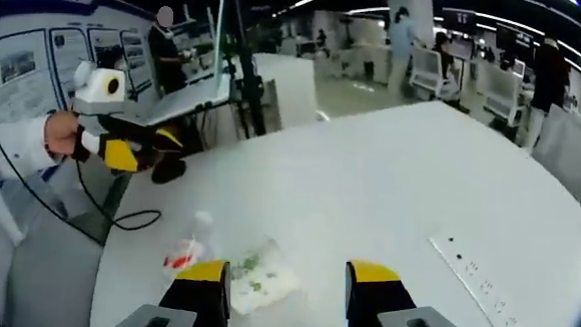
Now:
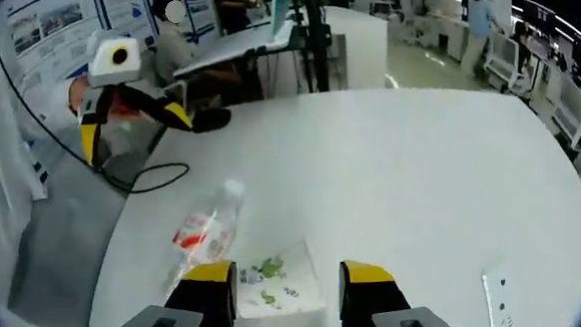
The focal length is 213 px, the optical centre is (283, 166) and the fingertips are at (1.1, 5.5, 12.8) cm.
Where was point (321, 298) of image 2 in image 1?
[296, 275]
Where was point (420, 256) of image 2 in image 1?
[373, 237]
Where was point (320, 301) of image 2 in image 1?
[296, 278]
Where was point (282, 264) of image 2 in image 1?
[259, 258]
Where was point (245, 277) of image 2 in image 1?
[234, 274]
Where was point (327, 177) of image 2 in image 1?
[279, 198]
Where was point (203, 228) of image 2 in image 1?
[187, 250]
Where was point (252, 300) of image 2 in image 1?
[243, 291]
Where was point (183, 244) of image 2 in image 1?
[174, 265]
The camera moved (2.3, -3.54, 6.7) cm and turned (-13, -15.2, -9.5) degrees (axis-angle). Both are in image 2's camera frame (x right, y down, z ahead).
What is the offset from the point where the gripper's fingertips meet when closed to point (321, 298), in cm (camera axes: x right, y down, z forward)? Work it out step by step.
In image 1: (296, 275)
Lens distortion: too large to triangulate
Depth by eye: about 14.6 cm
Right of the camera: about 3.1 cm
Down from the camera: about 10.7 cm
From the fingertips = (right, down, depth) - fingertips = (3.1, 10.7, 14.6) - (1.1, 5.5, 12.8) = (2.0, 5.2, 1.8) cm
Is that point where the fingertips would close? no
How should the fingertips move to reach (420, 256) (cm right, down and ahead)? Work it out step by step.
In image 1: (373, 237)
Lens distortion: too large to triangulate
Depth by eye: about 19.1 cm
Right of the camera: about 15.7 cm
Down from the camera: about 10.3 cm
From the fingertips = (right, down, depth) - fingertips = (15.7, 10.3, 19.1) - (1.1, 5.5, 12.8) = (14.6, 4.8, 6.3) cm
Is that point where the fingertips would close? no
